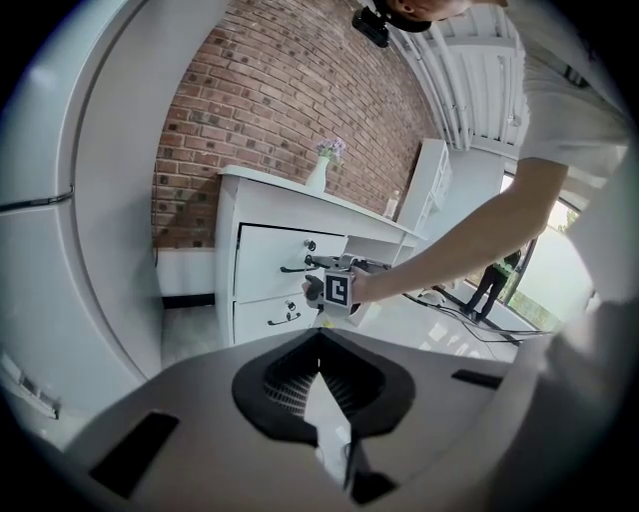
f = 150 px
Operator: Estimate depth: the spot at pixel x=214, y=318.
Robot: The depth is 704 millimeters.
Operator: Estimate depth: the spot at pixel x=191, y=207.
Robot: The depth is 556 millimeters.
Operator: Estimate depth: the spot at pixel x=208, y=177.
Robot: The depth is 548 millimeters.
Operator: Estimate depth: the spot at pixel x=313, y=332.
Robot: The depth is 101 millimeters.
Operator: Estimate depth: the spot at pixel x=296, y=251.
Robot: The depth is 343 millimeters.
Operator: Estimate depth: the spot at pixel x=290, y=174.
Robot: The depth is 780 millimeters.
